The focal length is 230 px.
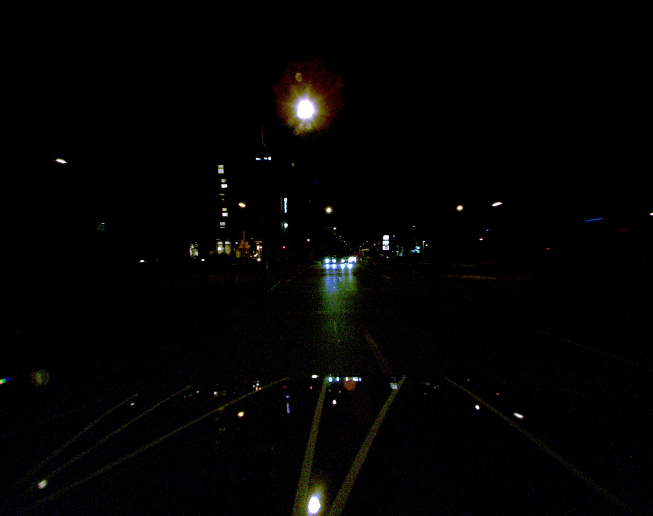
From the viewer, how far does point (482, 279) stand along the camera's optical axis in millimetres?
12865

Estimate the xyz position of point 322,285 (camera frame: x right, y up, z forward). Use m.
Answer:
(-0.33, -1.45, 13.47)

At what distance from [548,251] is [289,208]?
48267 millimetres

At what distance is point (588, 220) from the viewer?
6439 mm

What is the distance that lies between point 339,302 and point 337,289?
3.30 m

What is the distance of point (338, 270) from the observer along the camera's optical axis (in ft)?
76.9

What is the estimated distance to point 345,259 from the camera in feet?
157

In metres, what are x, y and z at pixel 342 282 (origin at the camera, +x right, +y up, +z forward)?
(0.94, -1.37, 14.74)

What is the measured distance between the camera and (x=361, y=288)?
1150cm

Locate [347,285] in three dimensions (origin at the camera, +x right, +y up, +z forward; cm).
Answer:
(112, -139, 1296)

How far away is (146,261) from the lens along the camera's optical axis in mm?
35320

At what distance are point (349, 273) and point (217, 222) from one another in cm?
3614

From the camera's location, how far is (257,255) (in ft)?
138

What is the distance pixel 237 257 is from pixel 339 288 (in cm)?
3446

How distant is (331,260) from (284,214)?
45.4 ft

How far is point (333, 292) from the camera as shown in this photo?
35.0 ft

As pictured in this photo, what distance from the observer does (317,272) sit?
2199 centimetres
